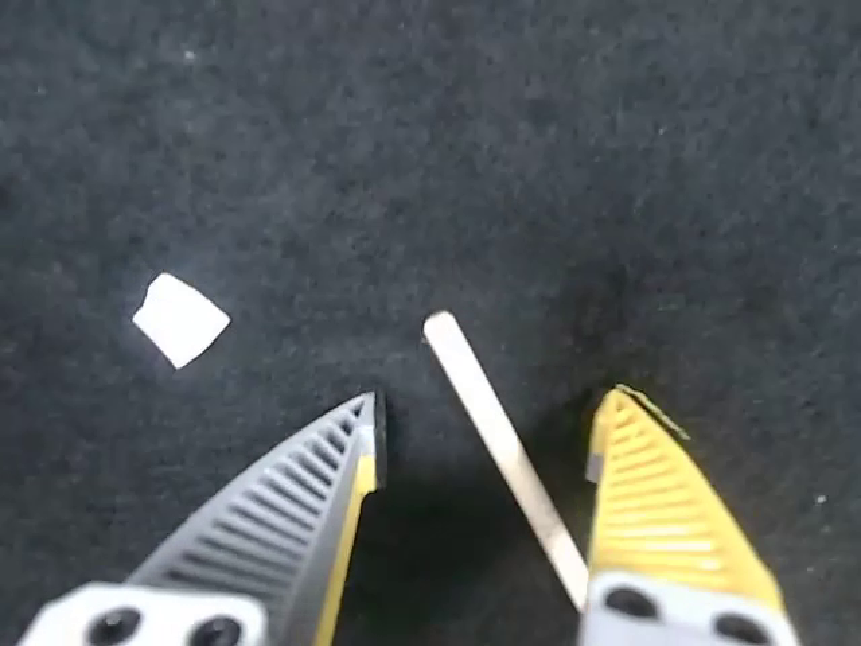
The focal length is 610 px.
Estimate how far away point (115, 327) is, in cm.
11.1
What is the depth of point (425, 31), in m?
0.100
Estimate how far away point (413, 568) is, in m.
0.129
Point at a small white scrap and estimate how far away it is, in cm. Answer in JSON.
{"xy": [182, 322], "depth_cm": 11.1}
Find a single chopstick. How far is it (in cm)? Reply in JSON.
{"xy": [501, 446], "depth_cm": 12.1}
